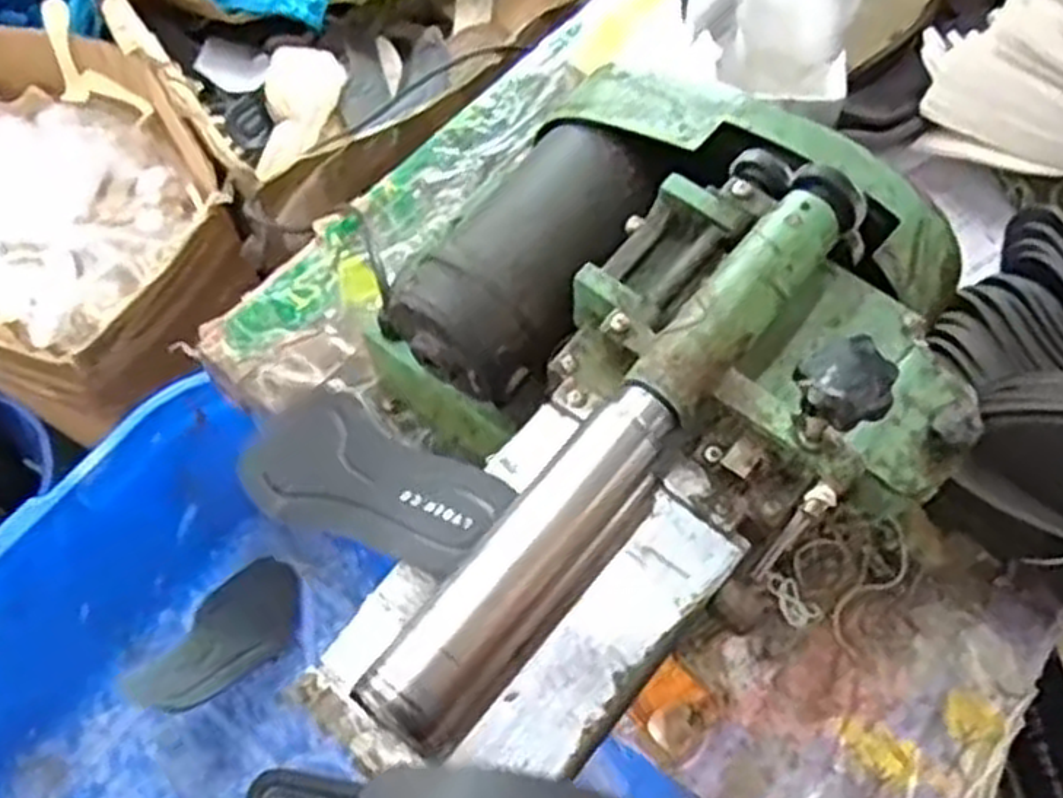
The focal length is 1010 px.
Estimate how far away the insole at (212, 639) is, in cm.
86.9
